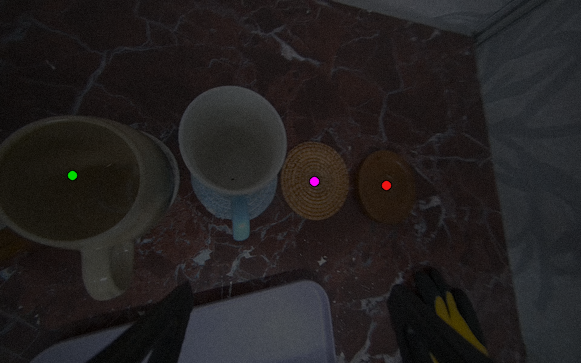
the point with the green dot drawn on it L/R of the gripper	left
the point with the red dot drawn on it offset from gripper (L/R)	15.8 centimeters to the right
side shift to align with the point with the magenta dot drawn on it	3.9 centimeters to the right
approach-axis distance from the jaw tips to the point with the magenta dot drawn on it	20.1 centimeters
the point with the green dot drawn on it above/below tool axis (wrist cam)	1.1 centimeters up
